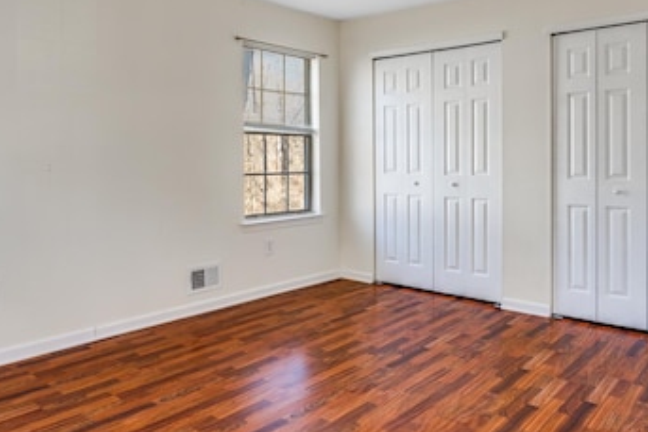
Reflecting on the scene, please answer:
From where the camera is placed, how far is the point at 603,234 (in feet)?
12.9

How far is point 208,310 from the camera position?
432cm

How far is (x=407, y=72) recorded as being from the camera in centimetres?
484

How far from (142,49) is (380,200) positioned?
8.06 ft

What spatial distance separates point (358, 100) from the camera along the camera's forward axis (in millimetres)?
5184

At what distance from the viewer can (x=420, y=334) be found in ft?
12.5

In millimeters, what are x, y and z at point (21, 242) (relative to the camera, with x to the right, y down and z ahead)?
(-1722, 138, 3279)

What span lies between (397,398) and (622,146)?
2.32 m

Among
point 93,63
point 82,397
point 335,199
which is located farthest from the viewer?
point 335,199

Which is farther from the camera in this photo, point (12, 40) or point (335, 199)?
point (335, 199)

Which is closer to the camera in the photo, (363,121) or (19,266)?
(19,266)

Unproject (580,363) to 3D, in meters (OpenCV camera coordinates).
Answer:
(1.43, 0.81, 3.30)

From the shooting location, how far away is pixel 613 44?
3.74 m

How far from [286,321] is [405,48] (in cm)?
248

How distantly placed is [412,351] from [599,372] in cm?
100

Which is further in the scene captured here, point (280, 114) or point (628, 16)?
point (280, 114)

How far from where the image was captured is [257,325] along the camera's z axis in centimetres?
399

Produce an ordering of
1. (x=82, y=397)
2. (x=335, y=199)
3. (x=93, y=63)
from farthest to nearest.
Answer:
(x=335, y=199) → (x=93, y=63) → (x=82, y=397)

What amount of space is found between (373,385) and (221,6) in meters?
2.92

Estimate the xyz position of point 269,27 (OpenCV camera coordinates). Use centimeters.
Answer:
(-45, -157, 458)

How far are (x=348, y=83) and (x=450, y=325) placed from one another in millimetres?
2404

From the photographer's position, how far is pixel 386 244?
5202 millimetres

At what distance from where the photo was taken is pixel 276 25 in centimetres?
464
